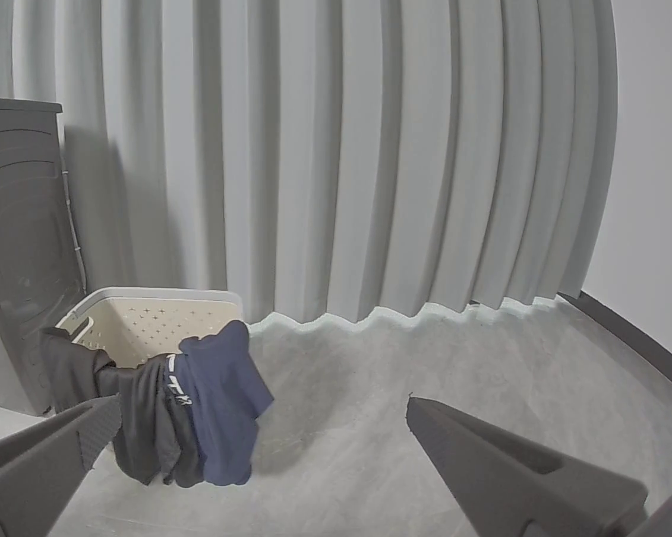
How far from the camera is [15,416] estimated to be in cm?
52.1

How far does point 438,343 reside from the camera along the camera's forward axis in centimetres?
117.3

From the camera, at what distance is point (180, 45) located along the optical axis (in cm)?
72.1

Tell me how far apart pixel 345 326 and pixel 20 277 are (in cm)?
108.9

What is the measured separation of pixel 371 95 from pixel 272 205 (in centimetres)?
48.8

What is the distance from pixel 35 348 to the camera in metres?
0.544

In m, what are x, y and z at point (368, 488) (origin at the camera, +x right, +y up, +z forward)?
(0.093, -0.487, 0.624)

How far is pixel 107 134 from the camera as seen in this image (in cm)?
80.3

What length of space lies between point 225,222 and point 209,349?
25.96 inches

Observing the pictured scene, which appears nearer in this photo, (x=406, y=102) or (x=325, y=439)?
(x=325, y=439)

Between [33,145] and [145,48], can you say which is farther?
[145,48]

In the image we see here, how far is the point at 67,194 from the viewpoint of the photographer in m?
0.683

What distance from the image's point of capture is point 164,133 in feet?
2.842

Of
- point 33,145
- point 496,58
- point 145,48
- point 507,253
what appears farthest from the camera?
point 507,253

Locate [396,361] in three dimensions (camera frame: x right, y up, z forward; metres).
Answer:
(0.210, -0.313, 1.061)

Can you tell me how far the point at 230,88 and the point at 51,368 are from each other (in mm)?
899

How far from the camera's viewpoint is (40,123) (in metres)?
0.514

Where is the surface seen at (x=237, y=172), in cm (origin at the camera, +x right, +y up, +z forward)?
(-30.6, 31.1, 92.8)

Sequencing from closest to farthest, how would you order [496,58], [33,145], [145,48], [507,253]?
1. [33,145]
2. [145,48]
3. [496,58]
4. [507,253]

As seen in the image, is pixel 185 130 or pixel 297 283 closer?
pixel 185 130

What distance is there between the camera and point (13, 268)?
47.4 centimetres

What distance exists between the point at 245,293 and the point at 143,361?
1.486 feet

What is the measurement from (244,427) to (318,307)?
74.4cm
